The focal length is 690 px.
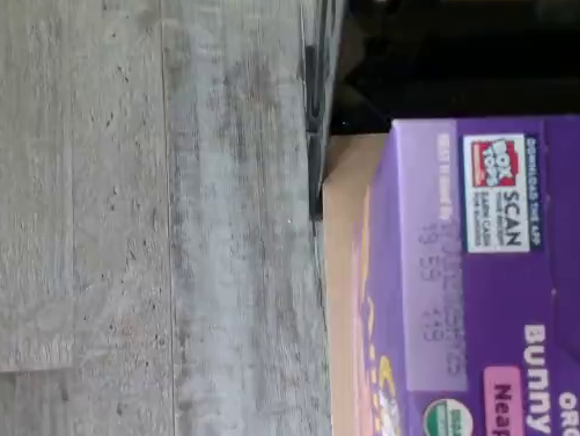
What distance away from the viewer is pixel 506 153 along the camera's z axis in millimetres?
145

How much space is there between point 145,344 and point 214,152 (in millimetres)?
122

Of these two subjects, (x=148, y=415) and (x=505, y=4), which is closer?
(x=505, y=4)

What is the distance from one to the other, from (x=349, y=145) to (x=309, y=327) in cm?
11.9

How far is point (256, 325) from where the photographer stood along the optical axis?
0.41 m

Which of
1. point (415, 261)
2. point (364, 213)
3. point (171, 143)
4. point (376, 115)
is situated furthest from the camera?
point (171, 143)

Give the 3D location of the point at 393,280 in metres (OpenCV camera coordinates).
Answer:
(0.023, 0.014, 0.155)

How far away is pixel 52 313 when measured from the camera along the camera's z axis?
41.2cm

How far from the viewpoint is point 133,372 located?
1.334 feet

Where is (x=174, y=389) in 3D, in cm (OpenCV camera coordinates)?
(-6.7, 9.9, 40.5)

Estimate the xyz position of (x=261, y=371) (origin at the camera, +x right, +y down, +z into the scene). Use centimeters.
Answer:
(-1.7, 9.0, 40.7)

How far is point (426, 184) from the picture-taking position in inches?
5.72

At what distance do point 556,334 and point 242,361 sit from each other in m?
0.29

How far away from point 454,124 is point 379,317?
5.8 cm

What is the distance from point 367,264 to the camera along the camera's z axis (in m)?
0.21

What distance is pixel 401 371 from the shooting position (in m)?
0.15

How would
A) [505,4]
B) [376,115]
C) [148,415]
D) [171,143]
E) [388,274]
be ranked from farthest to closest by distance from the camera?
[171,143]
[148,415]
[376,115]
[505,4]
[388,274]

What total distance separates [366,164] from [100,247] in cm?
17.2

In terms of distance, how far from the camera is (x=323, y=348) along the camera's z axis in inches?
16.15

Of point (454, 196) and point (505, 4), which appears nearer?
point (454, 196)

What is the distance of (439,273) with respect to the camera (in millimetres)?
142

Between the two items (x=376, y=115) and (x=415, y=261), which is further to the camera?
(x=376, y=115)

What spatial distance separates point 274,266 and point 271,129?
0.08 m
